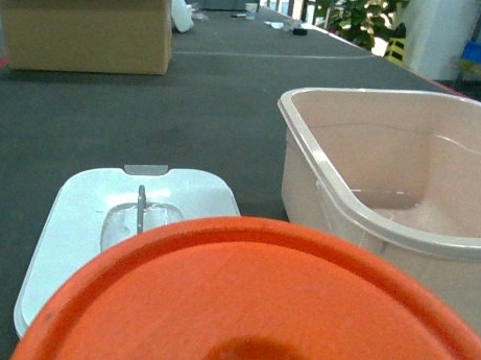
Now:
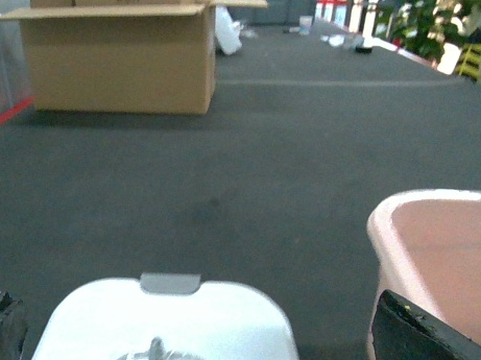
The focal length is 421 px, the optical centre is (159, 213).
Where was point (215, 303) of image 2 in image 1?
[180, 179]
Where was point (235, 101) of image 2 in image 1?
[189, 66]
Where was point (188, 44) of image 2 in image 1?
[149, 11]
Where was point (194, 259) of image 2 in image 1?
[162, 161]
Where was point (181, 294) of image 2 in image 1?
[154, 175]
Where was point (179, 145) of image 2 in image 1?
[144, 95]
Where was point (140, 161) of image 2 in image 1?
[112, 105]
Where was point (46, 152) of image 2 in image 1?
[28, 99]
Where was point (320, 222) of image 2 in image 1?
[256, 141]
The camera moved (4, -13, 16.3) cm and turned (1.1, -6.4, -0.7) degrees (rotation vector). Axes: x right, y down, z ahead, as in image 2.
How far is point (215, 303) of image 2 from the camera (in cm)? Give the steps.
Match in image 1: (180, 179)
Lens distortion: small
Without the rotation = (180, 179) rotated by (-1.1, 6.4, 0.7) degrees = (228, 187)
Disparity in y = 187 − 303 = -116 px
Pixels from centre = 187 − 213 = -26 px
Depth = (focal length × move down − pixels from centre × move ahead) / disparity = (421 × (-13) − (-26) × 16.3) / (-116) = (-5473 − (-423.8)) / (-116) = -5049.2 / (-116) = 43.5 cm
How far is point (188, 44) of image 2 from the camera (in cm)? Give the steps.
Match in image 1: (149, 11)
Lens distortion: small
Without the rotation = (149, 11) rotated by (-1.1, 6.4, 0.7) degrees = (198, 20)
Disparity in y = 20 − 44 = -24 px
Pixels from centre = 20 − 213 = -193 px
Depth = (focal length × move down − pixels from centre × move ahead) / disparity = (421 × (-13) − (-193) × 16.3) / (-24) = (-5473 − (-3145.9)) / (-24) = -2327.1 / (-24) = 97.0 cm
